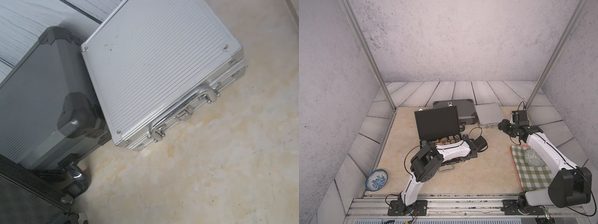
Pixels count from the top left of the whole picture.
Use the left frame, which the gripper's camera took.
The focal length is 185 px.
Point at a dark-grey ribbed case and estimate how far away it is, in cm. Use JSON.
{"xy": [32, 105], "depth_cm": 31.4}
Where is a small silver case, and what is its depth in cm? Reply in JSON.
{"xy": [155, 56], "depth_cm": 26.9}
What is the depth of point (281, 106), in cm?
23.7
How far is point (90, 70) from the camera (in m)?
0.31
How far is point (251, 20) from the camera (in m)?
0.27
